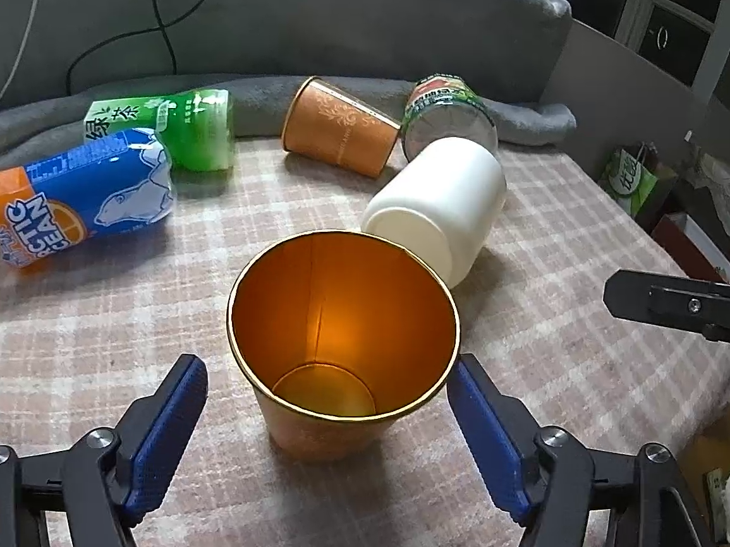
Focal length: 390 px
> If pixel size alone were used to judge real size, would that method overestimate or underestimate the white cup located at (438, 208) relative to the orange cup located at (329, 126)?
overestimate
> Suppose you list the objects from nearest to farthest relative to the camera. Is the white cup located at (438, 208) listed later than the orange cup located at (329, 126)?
no
